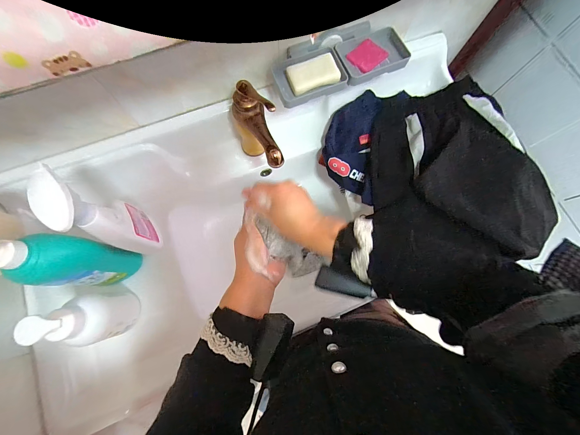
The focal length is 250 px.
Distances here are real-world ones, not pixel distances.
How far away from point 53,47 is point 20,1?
32 mm

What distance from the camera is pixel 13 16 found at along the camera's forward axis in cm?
20.0

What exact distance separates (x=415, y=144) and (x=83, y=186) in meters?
0.715

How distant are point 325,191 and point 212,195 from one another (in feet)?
1.029

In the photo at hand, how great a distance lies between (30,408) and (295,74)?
2.413ft

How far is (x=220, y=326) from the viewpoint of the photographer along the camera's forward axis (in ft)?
0.942

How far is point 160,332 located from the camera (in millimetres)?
527

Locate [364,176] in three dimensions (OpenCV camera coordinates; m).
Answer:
(0.178, -0.099, 0.599)

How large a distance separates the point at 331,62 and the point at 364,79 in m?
0.072

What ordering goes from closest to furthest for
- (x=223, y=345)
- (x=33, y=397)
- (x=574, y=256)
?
(x=574, y=256) → (x=223, y=345) → (x=33, y=397)

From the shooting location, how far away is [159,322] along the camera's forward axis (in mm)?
533

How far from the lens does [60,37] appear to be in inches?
8.46

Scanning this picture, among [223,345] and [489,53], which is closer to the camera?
[223,345]

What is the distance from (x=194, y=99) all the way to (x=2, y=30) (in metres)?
0.317

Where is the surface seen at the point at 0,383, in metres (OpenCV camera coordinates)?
(-0.454, 0.260, 0.394)

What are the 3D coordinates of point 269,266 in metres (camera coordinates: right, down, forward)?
(-0.027, 0.064, 0.327)

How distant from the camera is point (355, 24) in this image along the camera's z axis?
490 millimetres

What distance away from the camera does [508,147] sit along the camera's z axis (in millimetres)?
538

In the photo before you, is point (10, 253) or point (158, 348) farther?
point (158, 348)

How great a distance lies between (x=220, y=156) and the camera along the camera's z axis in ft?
1.951

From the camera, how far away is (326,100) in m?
0.618

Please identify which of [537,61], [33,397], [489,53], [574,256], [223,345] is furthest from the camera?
[489,53]

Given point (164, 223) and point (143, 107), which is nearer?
point (143, 107)
